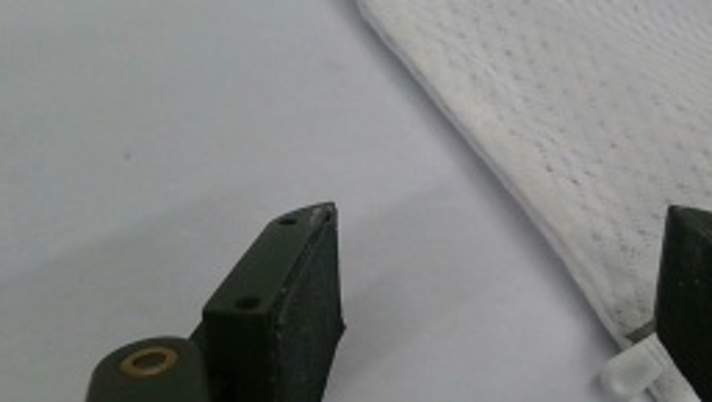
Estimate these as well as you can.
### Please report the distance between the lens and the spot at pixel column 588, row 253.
15.7 cm.

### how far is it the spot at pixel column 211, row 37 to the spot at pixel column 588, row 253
11.4 cm.

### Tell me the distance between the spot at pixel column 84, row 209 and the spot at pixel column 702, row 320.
12.4 cm.

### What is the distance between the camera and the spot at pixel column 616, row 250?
15.9 cm.

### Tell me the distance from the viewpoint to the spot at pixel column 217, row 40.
16.4 cm.

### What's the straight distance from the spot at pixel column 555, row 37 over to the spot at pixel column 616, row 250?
7.5 cm.

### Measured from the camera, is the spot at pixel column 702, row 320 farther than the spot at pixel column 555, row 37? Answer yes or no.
No.

